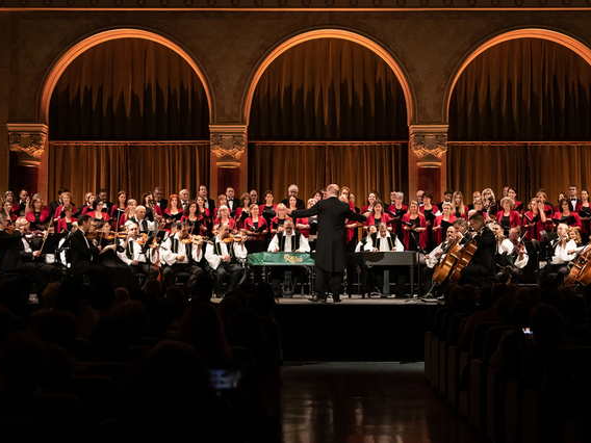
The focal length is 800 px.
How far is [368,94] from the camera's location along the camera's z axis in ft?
51.6

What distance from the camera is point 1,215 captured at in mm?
10426

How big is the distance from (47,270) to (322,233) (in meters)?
3.92

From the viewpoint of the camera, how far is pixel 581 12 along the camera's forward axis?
1405 centimetres

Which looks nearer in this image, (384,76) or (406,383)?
(406,383)

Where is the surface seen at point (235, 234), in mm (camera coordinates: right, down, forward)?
(-835, 182, 11184)

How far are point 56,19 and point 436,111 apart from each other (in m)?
6.91

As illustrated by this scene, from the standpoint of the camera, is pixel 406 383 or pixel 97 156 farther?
pixel 97 156

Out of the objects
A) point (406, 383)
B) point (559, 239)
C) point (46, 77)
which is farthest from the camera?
point (46, 77)

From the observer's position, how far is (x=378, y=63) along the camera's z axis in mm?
15587

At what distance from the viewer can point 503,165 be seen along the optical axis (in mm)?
15691

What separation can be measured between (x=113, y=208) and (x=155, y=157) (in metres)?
2.56

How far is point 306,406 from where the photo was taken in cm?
572

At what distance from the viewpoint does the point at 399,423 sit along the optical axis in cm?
508

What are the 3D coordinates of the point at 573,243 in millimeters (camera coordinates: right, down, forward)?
(3883, 312, 11070)

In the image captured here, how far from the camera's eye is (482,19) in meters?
14.1

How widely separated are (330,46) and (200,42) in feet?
8.95

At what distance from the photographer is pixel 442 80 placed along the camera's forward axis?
14128 mm

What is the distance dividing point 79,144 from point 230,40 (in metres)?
3.75

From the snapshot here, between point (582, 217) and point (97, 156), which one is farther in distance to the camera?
point (97, 156)

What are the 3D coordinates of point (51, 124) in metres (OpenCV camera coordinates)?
(-4.75, -1.89, 15.66)

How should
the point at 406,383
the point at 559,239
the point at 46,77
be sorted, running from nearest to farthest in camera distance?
the point at 406,383 < the point at 559,239 < the point at 46,77

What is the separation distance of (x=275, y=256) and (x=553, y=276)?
12.6 feet
